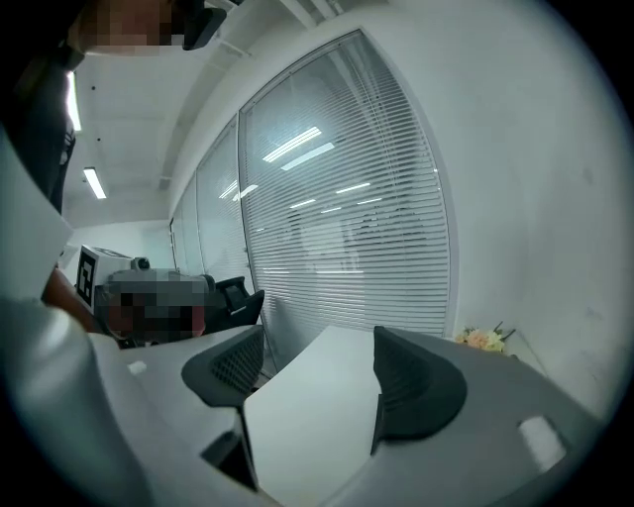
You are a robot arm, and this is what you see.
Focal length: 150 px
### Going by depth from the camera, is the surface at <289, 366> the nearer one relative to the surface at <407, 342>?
no

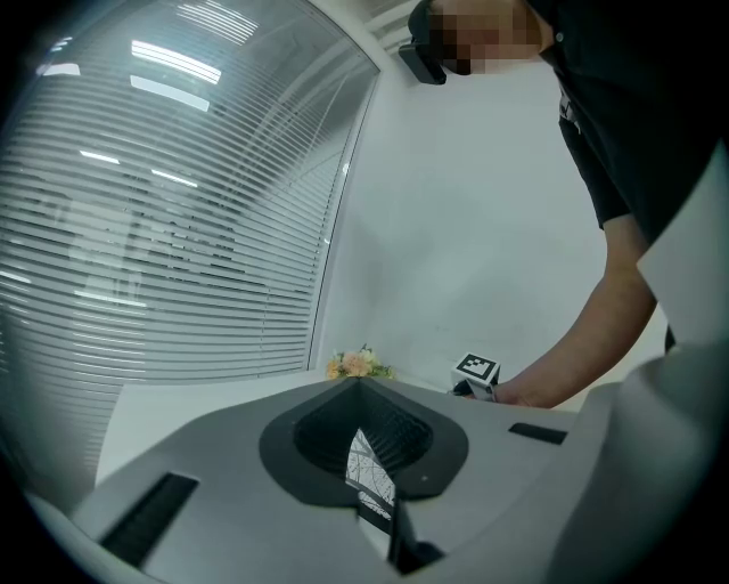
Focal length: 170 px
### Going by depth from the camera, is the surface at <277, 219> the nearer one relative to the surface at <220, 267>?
no

